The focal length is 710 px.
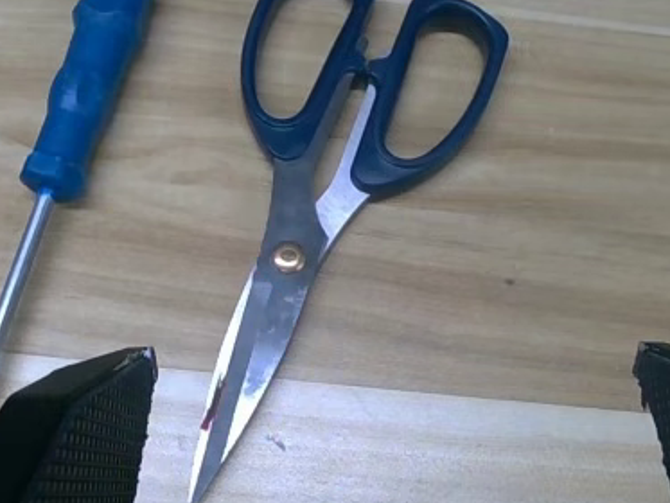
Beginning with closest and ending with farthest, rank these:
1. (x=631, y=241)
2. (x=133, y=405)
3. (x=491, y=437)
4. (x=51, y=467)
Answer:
(x=51, y=467) < (x=133, y=405) < (x=491, y=437) < (x=631, y=241)

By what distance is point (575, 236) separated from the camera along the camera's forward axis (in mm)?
217

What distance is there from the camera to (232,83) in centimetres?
23.3

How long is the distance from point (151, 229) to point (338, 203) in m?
0.056

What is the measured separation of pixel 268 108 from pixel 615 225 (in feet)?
0.376

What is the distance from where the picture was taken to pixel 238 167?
220 mm

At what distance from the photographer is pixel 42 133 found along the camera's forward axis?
0.209 m

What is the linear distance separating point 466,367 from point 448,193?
55mm

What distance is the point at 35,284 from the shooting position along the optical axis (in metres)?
0.202

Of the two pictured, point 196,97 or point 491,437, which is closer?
point 491,437

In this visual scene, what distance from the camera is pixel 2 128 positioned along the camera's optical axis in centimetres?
22.3

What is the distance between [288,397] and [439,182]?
8.2 centimetres

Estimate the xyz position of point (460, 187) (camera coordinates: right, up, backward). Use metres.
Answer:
(0.039, 0.020, -0.221)

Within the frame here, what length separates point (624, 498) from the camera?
7.33 inches

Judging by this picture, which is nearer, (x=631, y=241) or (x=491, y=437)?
(x=491, y=437)

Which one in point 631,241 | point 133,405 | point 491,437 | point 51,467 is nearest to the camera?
point 51,467

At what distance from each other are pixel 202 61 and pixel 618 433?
0.172 metres

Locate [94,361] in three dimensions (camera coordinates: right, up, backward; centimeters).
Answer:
(-3.2, -1.5, -9.4)

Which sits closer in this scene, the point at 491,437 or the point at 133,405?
the point at 133,405

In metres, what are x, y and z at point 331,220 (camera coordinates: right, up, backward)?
(-0.001, 0.009, -0.211)

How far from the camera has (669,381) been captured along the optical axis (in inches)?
3.70

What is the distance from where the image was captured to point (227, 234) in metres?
0.211
